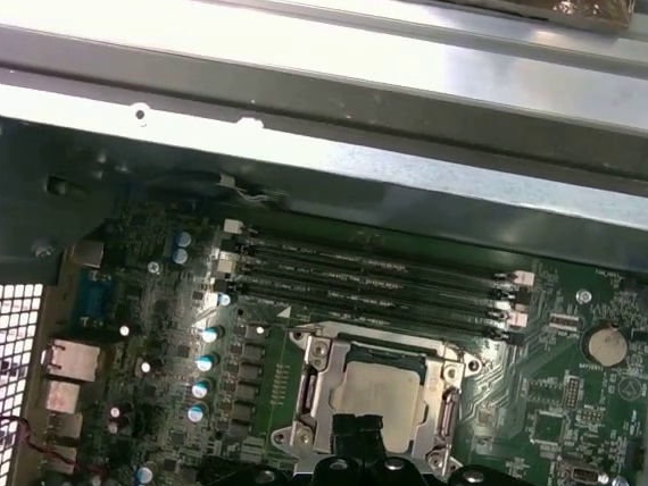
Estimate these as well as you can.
Operator: Does the silvery cpu cover at (325, 404) sit beyond the 60 centimetres mark from the camera?
Robot: no
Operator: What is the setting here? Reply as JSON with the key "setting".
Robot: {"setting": "inside an open metal computer case"}
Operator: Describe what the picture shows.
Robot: A dark gripper reaches over a green circuit board with a silvery processor, memory slots and a round coin battery, next to long metal panels.
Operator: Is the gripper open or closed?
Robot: The gripper looks closed, with its dark tips together.
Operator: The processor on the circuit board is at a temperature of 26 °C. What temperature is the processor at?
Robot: 26 °C
